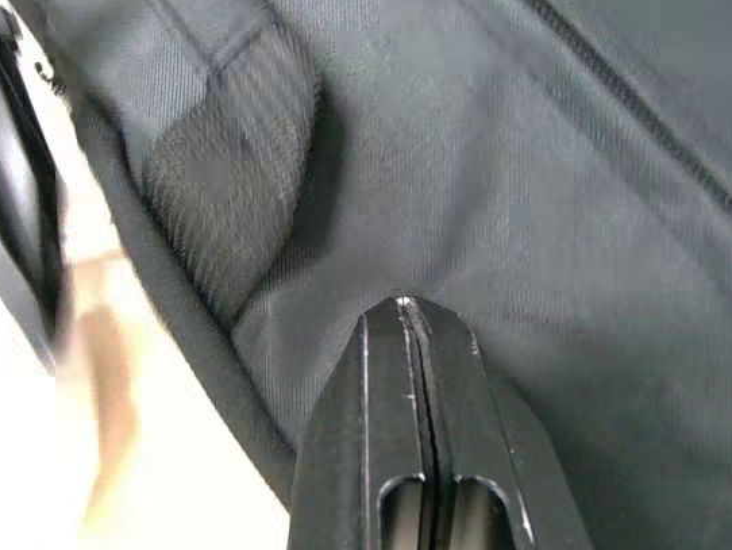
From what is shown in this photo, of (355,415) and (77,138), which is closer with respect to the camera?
(355,415)

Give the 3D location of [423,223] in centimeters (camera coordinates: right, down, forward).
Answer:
(1.1, -1.0, 10.1)

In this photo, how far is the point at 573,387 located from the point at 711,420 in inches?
0.81

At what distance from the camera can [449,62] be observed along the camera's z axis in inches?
3.77

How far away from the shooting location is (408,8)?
0.320 ft

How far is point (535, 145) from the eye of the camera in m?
0.095

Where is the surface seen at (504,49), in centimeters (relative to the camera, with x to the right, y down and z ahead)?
(2.4, -3.9, 9.1)

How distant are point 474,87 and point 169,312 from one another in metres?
0.072

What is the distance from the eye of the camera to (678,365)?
8.5 centimetres

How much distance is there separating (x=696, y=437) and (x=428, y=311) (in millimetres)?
47

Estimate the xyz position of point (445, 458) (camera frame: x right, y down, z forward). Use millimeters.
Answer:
(9, 21, 62)

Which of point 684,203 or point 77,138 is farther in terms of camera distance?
point 77,138

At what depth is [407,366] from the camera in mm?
74

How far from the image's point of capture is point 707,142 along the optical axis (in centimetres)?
8.2

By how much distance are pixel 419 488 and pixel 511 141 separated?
6.3cm

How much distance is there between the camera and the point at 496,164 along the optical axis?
0.317ft

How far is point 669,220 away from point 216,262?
8.1 centimetres

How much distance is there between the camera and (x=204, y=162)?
10.5 centimetres

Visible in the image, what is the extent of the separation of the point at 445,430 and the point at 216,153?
7.0 centimetres

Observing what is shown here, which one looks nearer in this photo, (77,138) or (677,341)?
(677,341)

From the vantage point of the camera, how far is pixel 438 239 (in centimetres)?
10.1
